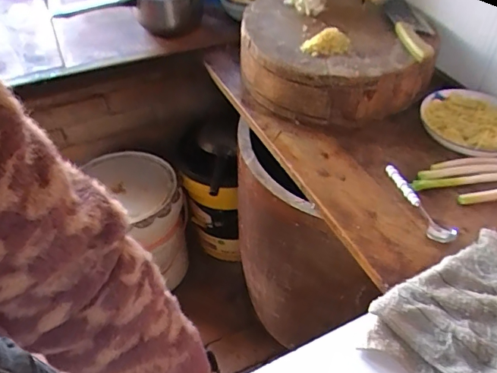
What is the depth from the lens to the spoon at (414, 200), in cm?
68.0
